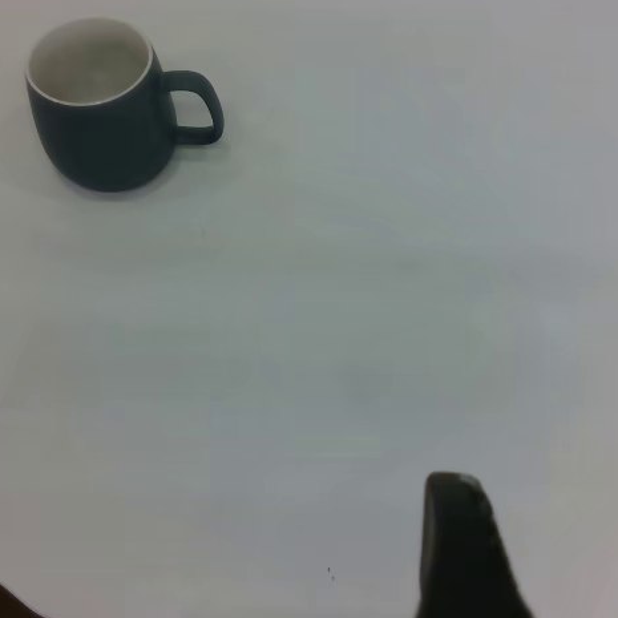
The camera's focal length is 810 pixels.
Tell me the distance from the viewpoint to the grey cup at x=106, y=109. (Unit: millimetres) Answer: 498 millimeters
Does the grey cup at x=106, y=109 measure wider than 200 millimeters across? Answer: no
